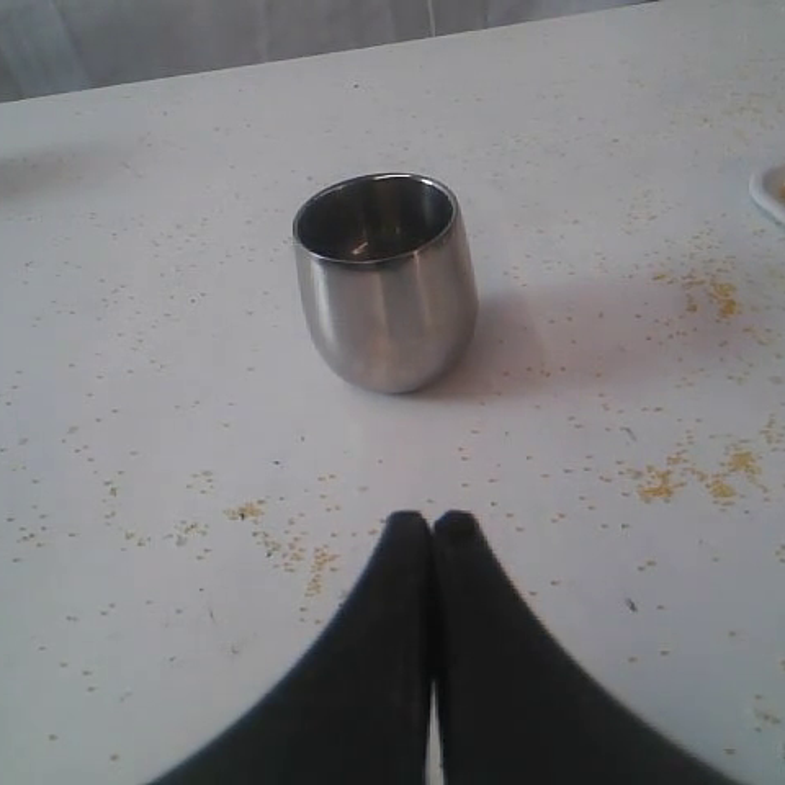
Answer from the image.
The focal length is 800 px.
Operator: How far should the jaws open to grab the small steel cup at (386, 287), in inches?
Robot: 2.8
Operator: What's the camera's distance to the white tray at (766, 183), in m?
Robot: 0.439
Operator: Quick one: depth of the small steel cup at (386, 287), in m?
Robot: 0.307
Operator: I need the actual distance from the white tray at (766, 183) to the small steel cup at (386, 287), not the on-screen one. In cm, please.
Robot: 24.9
